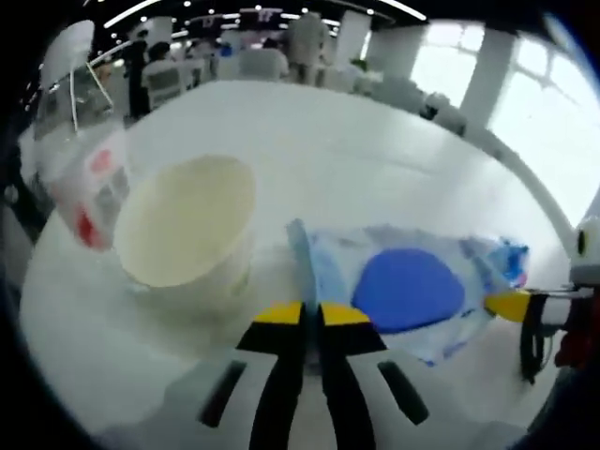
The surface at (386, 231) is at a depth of 7.7 in.
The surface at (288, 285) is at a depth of 5.8 in.
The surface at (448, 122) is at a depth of 54.7 in.
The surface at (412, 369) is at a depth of 1.8 in.
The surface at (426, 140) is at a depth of 20.6 in.
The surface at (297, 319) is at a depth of 3.7 in.
